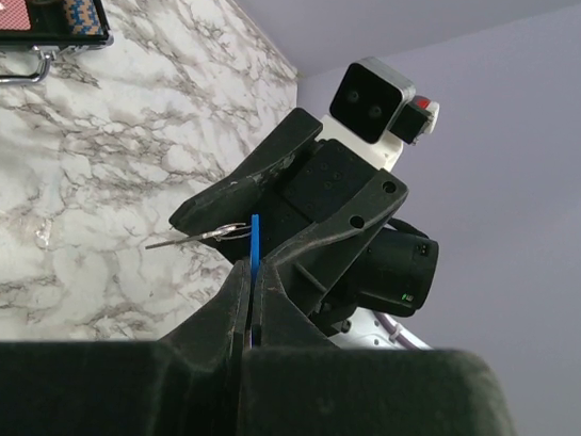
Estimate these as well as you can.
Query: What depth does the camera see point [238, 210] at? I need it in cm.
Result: Roughly 22.6 cm.
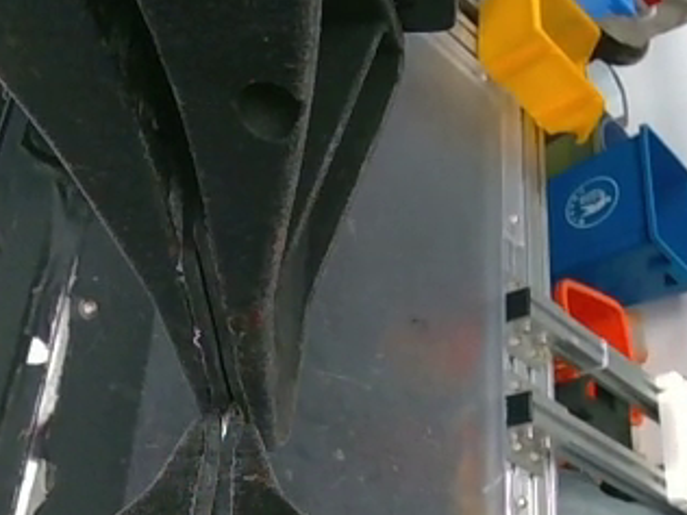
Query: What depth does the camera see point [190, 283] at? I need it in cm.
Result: Roughly 12.8 cm.
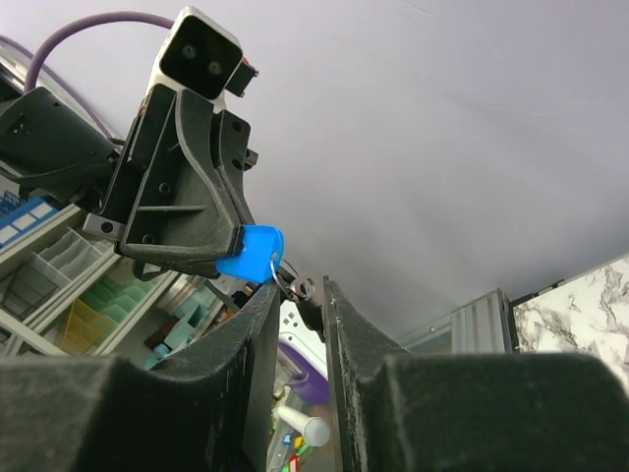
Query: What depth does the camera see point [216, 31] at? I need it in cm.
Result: Roughly 23.3 cm.
